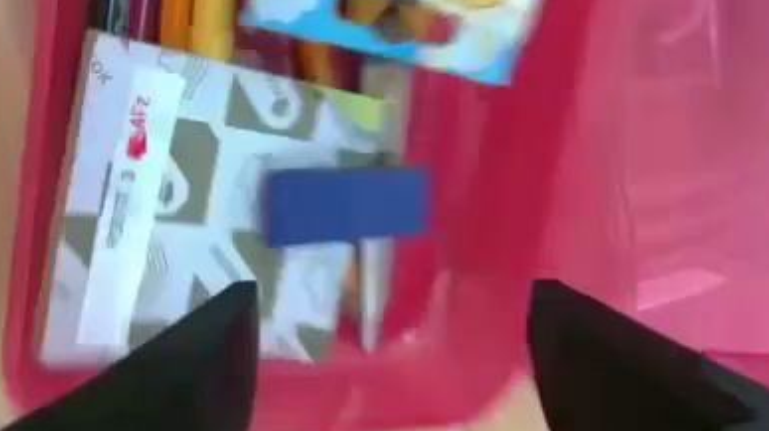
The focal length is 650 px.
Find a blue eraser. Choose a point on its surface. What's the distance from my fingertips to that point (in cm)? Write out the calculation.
Where the fingertips would meet: at (389, 305), depth ≈ 10.9 cm
Blue eraser: at (326, 203), depth ≈ 15.9 cm
Ahead = object depth − fingertip depth = 15.9 − 10.9 = 5.0 cm
Right of the fingertips ≈ -1.1 cm
Down from the fingertips ≈ -1.7 cm
Straight-line distance = √(ahead² + right² + down²) = √(5.0² + (-1.1)² + (-1.7)²) = 5.4 cm
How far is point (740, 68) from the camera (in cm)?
26.6
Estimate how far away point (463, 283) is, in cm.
20.8
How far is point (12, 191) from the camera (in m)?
0.146
